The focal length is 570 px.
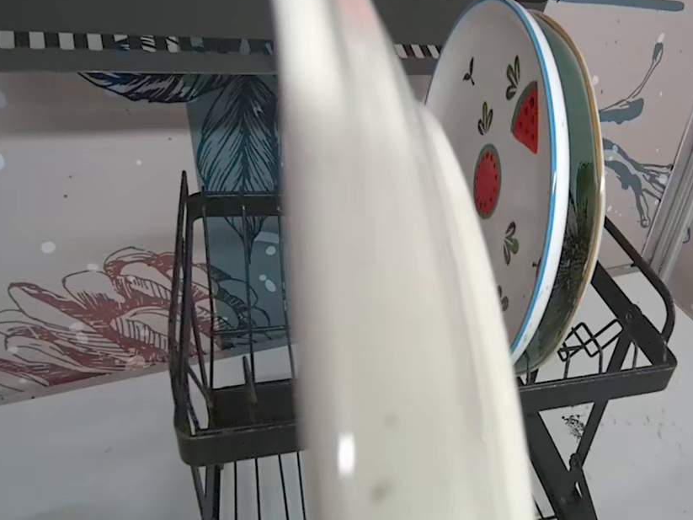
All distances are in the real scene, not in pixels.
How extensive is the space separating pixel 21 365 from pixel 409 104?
0.66 m

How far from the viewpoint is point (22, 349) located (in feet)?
2.09

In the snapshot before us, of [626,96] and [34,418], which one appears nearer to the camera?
[34,418]

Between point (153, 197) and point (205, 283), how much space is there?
101 millimetres

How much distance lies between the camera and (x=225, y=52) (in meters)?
0.40

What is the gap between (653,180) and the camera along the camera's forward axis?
773 millimetres

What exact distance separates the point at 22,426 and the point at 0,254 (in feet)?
0.47

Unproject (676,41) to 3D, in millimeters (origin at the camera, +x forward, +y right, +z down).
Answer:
(664, 420, -263)

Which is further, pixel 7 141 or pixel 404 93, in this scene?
pixel 7 141

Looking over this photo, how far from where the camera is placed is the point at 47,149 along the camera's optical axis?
0.56 meters

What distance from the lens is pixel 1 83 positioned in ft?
1.73

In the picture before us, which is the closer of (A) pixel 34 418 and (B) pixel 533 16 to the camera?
(B) pixel 533 16

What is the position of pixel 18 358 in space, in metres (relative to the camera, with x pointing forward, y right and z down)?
(0.639, -0.301, 0.093)

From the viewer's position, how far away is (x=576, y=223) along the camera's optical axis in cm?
24.8

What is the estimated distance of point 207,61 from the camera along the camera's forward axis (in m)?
0.40

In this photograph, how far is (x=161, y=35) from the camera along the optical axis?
1.239 feet

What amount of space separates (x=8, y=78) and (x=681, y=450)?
2.249 feet

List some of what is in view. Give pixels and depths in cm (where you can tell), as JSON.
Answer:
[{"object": "white watermelon-patterned plate", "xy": [507, 163]}, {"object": "green plate", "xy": [583, 206], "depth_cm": 24.4}]
